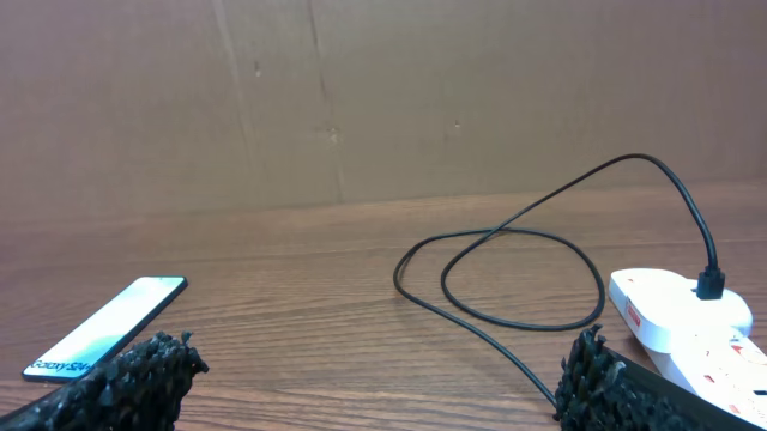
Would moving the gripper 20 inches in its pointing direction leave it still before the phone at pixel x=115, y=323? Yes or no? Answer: No
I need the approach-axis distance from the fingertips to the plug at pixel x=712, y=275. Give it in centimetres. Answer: 15.3 centimetres
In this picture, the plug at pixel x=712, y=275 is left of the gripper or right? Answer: Right
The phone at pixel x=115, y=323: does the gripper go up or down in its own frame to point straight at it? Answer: Down
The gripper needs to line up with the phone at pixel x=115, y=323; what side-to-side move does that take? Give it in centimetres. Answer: 28.8 centimetres left
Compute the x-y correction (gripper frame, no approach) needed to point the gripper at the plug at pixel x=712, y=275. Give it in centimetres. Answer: 22.8 centimetres right, 7.8 centimetres down
